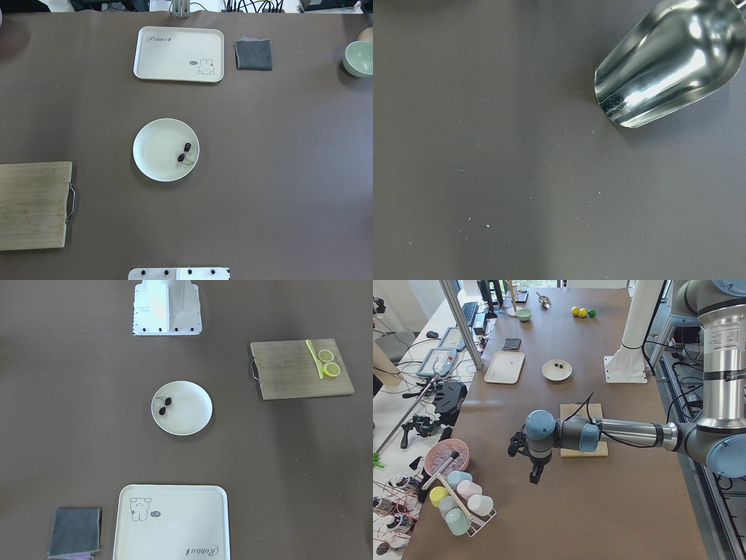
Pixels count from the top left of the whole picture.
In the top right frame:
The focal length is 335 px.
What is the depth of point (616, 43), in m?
0.34
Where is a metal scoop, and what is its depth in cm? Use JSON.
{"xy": [671, 62], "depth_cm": 31.7}
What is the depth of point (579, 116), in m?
0.34
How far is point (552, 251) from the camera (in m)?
0.34
